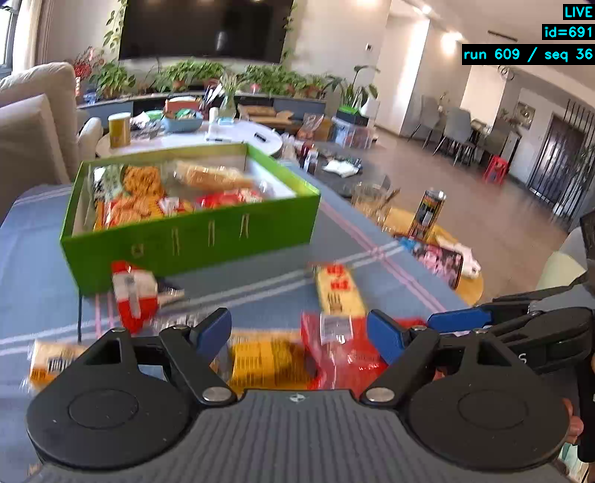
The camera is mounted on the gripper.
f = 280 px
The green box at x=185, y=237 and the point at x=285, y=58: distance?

2.94 m.

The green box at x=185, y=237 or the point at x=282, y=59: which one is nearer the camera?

The green box at x=185, y=237.

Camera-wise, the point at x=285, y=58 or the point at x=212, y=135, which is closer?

The point at x=212, y=135.

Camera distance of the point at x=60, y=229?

0.28 m.

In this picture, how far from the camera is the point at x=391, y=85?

3.56 m.

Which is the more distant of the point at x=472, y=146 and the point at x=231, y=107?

The point at x=472, y=146.

